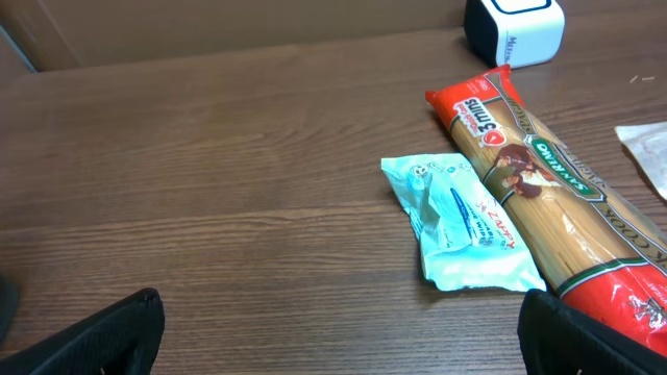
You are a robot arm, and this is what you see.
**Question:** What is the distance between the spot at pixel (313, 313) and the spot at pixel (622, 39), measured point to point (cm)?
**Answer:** 57.3 cm

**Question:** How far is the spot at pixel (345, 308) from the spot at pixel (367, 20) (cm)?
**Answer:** 50.3 cm

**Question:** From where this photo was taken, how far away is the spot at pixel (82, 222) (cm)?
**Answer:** 32.5 cm

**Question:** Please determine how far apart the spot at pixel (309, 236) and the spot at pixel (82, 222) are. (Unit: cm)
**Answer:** 22.6 cm

